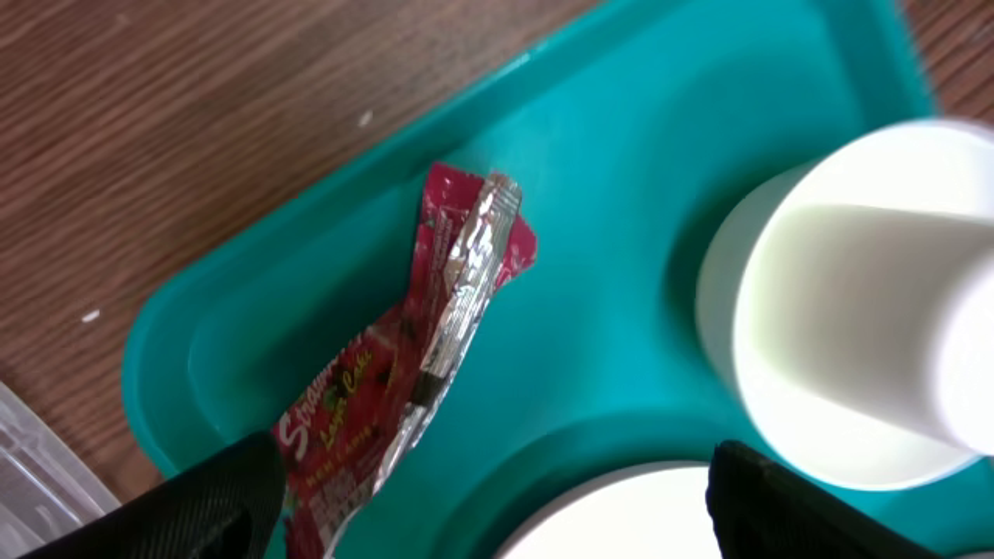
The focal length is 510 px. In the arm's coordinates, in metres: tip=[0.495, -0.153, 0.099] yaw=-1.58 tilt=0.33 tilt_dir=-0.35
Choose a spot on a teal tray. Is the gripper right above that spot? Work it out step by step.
Teal tray: at (688, 93)
Going straight down, the gripper lands at: (466, 331)
Error right in the picture: about 0.083 m
Error up in the picture: about 0.090 m
Picture right, in the arm's axes = (cos(yaw), sin(yaw)) = (cos(-1.58), sin(-1.58)) = (-0.009, -1.000)
Picture up, in the arm's axes = (-sin(yaw), cos(yaw)) = (1.000, -0.009)
Move = error right * picture right + error up * picture up = 0.083 * (-0.009, -1.000) + 0.090 * (1.000, -0.009) = (0.089, -0.084) m
New position = tip + move = (0.495, -0.153) + (0.089, -0.084) = (0.584, -0.237) m
Distance to move = sqrt(0.089^2 + (-0.084)^2) = 0.122 m
Lined up (within 0.02 m)? 0.122 >= 0.02, so no
